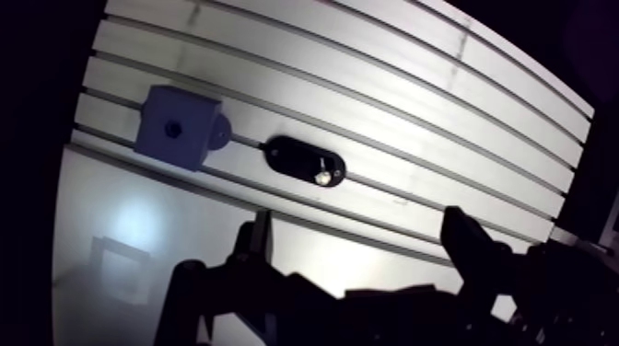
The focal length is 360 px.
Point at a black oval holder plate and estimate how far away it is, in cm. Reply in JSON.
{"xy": [293, 156], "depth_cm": 43.2}
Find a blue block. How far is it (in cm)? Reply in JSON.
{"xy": [185, 130], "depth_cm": 35.3}
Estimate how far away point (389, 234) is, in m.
0.485
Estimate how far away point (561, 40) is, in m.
0.818
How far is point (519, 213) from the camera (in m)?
0.504
